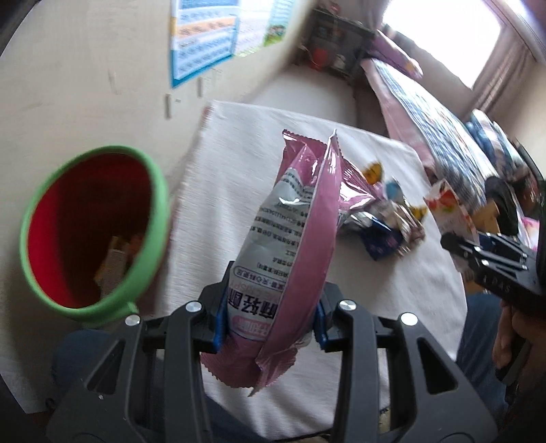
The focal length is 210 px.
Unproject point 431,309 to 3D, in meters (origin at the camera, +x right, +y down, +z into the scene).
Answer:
(0.265, 0.158, 0.246)

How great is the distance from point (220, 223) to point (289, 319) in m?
0.184

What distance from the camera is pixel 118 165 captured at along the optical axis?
0.829ft

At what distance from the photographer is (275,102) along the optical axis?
1.278 meters

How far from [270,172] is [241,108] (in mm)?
174

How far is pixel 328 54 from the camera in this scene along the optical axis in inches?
68.98

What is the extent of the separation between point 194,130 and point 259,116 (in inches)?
18.95

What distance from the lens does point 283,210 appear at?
0.086m

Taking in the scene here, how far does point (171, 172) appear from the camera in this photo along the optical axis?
706mm

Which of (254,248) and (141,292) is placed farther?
(141,292)

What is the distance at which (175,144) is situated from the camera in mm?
657

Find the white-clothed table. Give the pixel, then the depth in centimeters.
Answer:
(239, 143), 32.5 centimeters

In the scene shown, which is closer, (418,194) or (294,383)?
(294,383)

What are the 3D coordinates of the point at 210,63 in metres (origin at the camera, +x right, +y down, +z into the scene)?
(-0.218, -0.542, 0.586)

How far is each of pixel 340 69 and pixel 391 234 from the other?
239.4 cm

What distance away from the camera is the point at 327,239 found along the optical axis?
0.085 metres

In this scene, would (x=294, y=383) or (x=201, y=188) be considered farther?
(x=201, y=188)

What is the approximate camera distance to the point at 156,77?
39.1cm

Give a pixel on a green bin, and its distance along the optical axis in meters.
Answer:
(159, 204), 0.202 meters
